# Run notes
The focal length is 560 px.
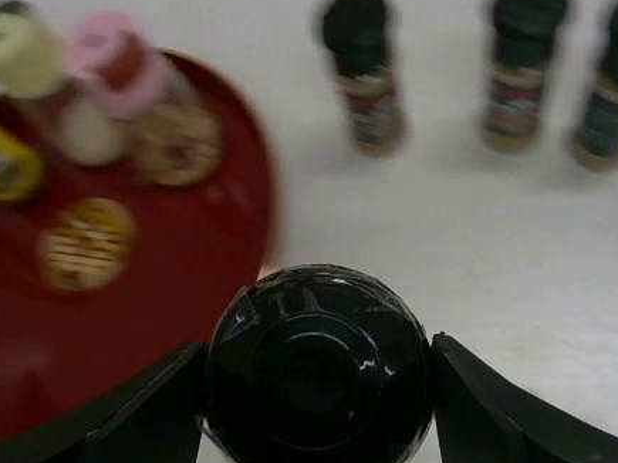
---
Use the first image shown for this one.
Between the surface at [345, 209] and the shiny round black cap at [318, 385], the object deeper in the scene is the surface at [345, 209].
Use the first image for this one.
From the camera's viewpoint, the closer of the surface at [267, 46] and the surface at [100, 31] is the surface at [100, 31].
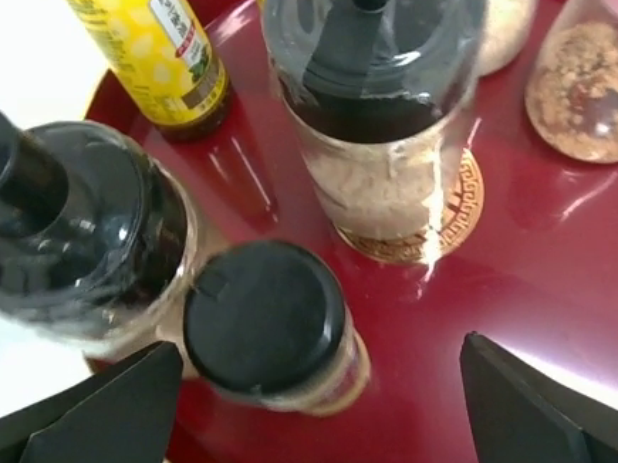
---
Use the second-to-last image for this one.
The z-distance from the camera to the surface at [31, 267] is 40.2 centimetres.
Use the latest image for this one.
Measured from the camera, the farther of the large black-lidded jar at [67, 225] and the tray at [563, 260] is the tray.
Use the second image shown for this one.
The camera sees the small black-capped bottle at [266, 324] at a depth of 13.4 centimetres.
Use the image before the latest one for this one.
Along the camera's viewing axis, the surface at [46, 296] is 38.9 centimetres out.
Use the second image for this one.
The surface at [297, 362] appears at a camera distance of 12.9 centimetres.
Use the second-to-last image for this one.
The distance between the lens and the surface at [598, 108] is 28.7 centimetres.
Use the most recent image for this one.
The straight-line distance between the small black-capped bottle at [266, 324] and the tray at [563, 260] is 15.2 centimetres.
